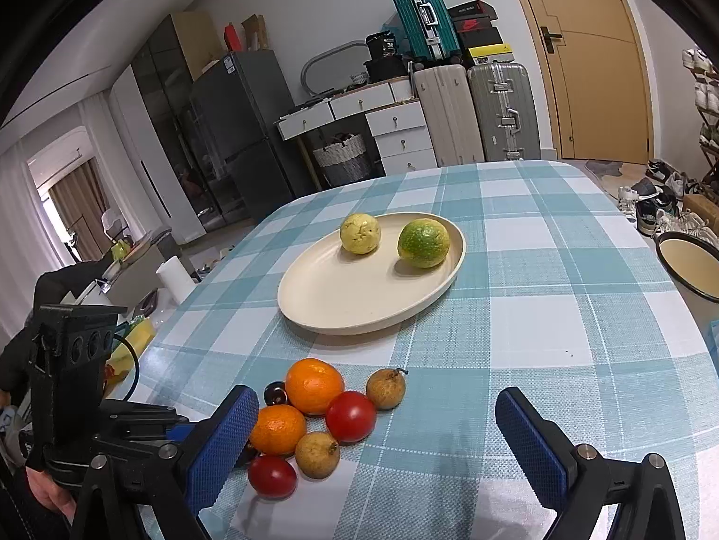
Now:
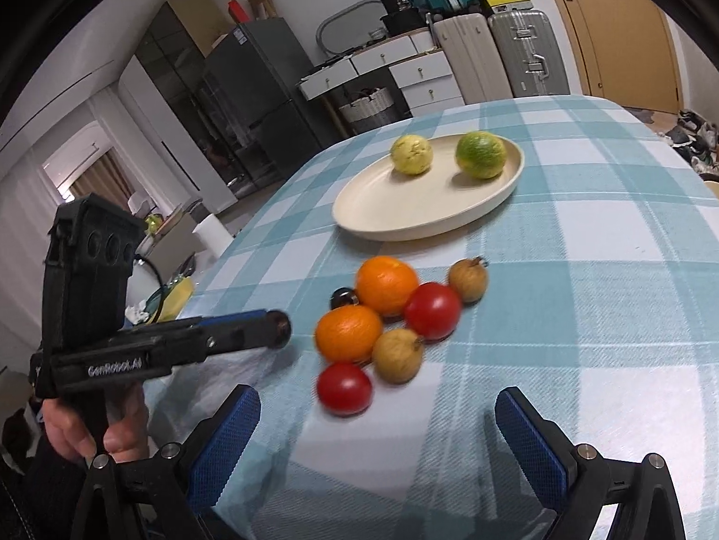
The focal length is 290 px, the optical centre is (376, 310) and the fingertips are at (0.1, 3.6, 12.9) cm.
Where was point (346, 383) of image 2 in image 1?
[274, 474]
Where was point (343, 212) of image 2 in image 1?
[286, 295]
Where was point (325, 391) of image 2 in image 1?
[256, 478]
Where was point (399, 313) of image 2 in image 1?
[322, 413]
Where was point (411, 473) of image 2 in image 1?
out of view
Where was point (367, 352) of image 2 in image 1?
[291, 448]
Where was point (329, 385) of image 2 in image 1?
[259, 474]
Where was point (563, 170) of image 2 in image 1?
[508, 258]
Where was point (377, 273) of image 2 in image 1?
[304, 379]
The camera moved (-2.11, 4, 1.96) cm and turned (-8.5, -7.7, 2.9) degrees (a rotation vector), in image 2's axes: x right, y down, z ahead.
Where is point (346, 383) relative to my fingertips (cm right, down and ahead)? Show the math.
Match in image 1: (274, 474)
Lens distortion: too large to triangulate
Depth by eye ≈ 14.1 cm
Right of the camera = (x - centre x) · depth / focal length = (346 - 376) · 14.1 / 290 = -1.5 cm
Down from the camera = (y - centre y) · depth / focal length = (383 - 310) · 14.1 / 290 = 3.5 cm
Offset = (right, down, depth) - fingertips = (-1.5, 3.5, 14.1) - (0.1, 3.6, 12.9) = (-1.6, -0.1, 1.2) cm
Between the fingers? maybe
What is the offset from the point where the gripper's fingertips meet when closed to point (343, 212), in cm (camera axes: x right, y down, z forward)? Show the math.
Match in image 1: (286, 295)
Lens distortion: too large to triangulate
Depth by eye ≈ 28.2 cm
Right of the camera ≈ -3.5 cm
Down from the camera ≈ -10.0 cm
Offset = (right, down, depth) - fingertips = (-3.5, -10.0, 28.2) - (0.1, 3.6, 12.9) = (-3.6, -13.6, 15.3) cm
Between the fingers? no
